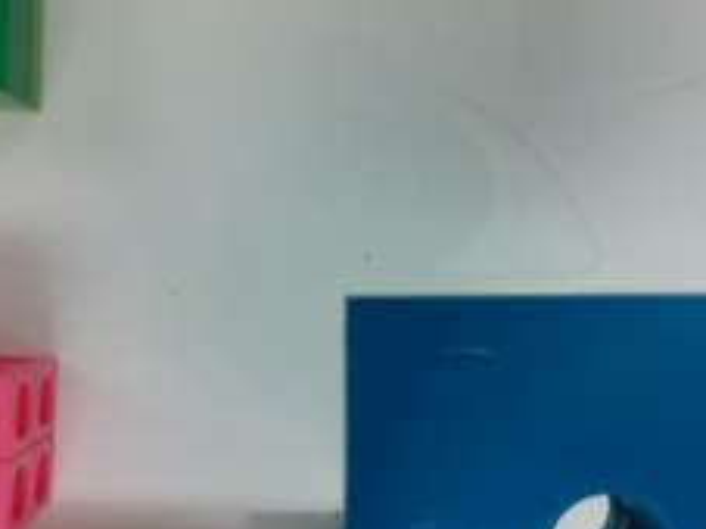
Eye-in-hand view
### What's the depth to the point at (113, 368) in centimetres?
That's 25.8 centimeters.

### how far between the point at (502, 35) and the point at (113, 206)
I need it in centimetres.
Best guess: 11.5 centimeters.

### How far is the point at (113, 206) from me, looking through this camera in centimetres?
Its depth is about 25.8 centimeters.

